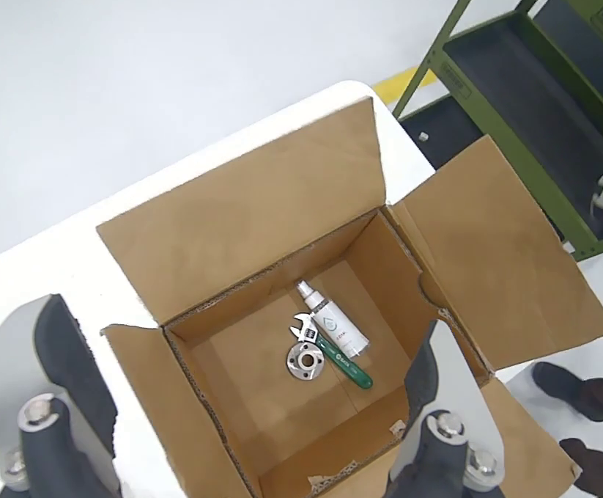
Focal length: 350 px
Operator: What depth would a depth sensor at the camera report for pixel (597, 433)?
A. 50 inches B. 92 inches
Robot: A.
Operator: Order pixel (494, 154) and pixel (62, 165) by distance to the camera: which is closest?
A. pixel (62, 165) B. pixel (494, 154)
Robot: B.
Operator: Need the farther of pixel (33, 255) and pixel (211, 46) from the camera.
A. pixel (33, 255) B. pixel (211, 46)
Robot: B.
